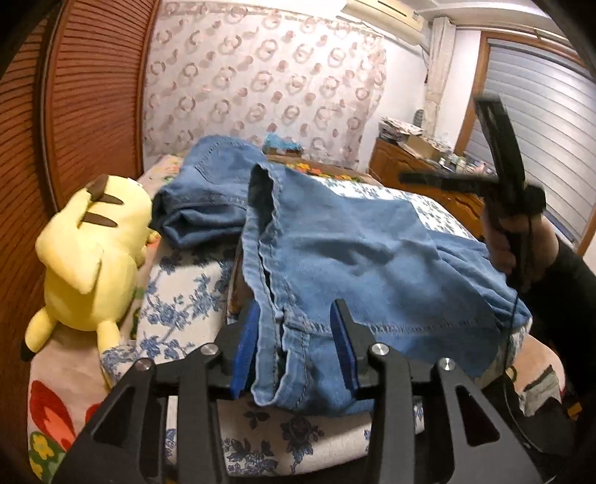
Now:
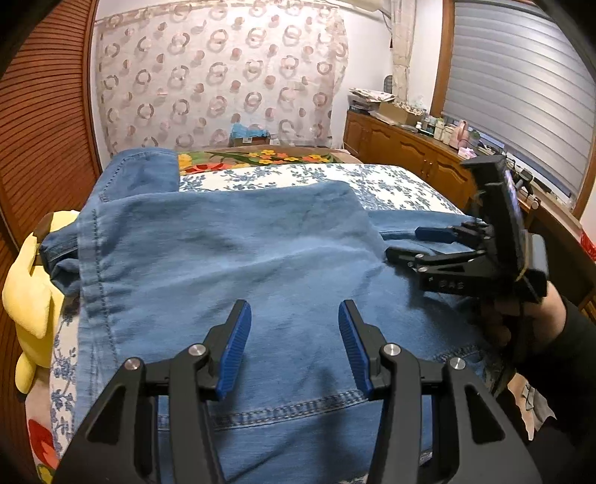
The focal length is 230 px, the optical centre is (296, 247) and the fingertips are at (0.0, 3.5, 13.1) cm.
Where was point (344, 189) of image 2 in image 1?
[411, 207]
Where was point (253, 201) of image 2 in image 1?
[354, 204]
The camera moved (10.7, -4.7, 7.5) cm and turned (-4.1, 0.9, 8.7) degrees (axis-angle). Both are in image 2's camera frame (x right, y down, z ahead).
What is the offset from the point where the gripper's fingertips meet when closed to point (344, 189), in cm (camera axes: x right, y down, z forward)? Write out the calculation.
Match in image 1: (411, 207)
Lens distortion: too large to triangulate
Estimated depth ≈ 25.7 cm
Right of the camera ≈ 5.5 cm
Down from the camera ≈ -6.7 cm
Offset = (right, down, depth) − fingertips = (5.5, -6.7, 25.7) − (0.0, 3.5, 13.1) = (5.5, -10.2, 12.6) cm
Between the fingers? no
